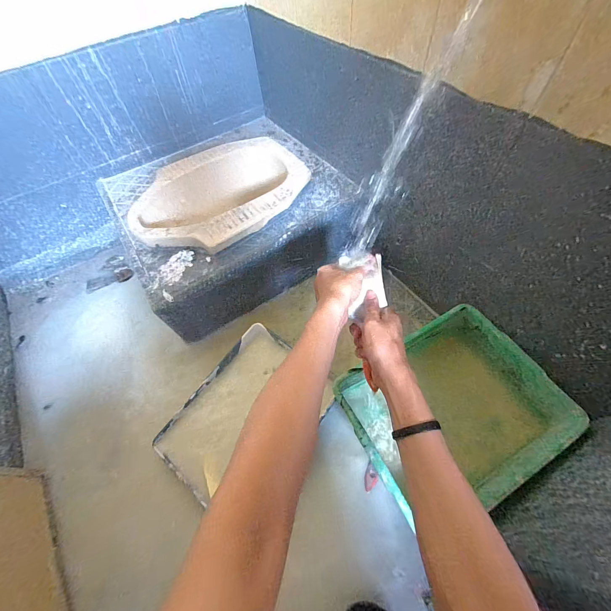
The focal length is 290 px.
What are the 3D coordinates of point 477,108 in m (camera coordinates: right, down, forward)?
(0.274, -0.313, 0.454)

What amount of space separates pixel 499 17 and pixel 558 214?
0.28 meters

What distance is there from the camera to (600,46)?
12.57 inches

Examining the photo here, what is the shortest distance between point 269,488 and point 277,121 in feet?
3.71

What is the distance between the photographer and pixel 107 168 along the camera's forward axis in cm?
92.5

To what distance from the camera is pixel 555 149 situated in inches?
15.85

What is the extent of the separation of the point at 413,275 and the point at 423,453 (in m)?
0.56

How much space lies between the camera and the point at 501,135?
0.45 m

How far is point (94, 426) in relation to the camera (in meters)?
0.71

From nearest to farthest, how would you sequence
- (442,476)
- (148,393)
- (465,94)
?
(442,476) → (465,94) → (148,393)

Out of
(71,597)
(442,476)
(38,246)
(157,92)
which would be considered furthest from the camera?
(38,246)

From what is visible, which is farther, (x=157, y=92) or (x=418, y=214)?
(x=157, y=92)

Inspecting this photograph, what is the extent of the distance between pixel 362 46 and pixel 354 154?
22.1cm

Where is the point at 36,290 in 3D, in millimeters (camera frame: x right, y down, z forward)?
(-916, -52, 972)

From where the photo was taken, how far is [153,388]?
30.07 inches

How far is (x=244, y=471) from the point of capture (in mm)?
220

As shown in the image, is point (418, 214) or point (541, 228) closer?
point (541, 228)

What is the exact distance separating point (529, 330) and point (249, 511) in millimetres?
631

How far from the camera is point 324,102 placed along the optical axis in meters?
0.77

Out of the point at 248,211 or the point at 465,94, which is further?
the point at 248,211

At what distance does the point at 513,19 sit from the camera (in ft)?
1.21

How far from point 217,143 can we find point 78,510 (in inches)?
43.64

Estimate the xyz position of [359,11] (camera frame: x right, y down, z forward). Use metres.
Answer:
(0.102, -0.553, 0.538)
